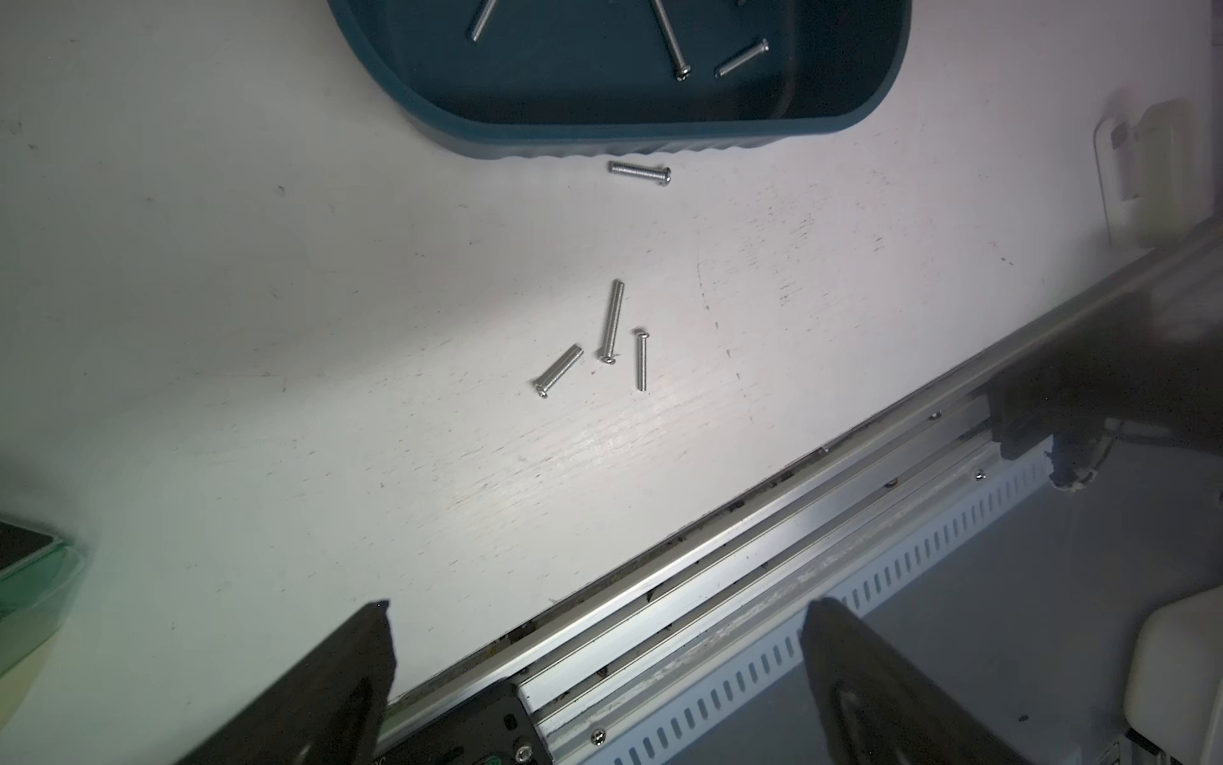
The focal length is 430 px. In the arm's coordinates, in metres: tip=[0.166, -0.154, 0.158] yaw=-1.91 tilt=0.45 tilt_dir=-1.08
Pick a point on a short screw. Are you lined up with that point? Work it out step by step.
Short screw: at (656, 173)
Going straight down, the gripper lands at: (520, 437)
Error right in the picture ≈ 0.077 m
Error up in the picture ≈ 0.134 m
Picture right, in the arm's axes = (cos(yaw), sin(yaw)) = (cos(-1.91), sin(-1.91)) = (-0.333, -0.943)
Picture up, in the arm's axes = (-sin(yaw), cos(yaw)) = (0.943, -0.333)
Move = error right × picture right + error up × picture up = 0.077 × (-0.333, -0.943) + 0.134 × (0.943, -0.333) = (0.101, -0.117) m
Goal = tip + move = (0.166, -0.154) + (0.101, -0.117) = (0.267, -0.271) m
Distance to move = √(0.101² + (-0.117)²) = 0.155 m
Lined up (within 0.02 m)? 0.155 ≥ 0.02, so no
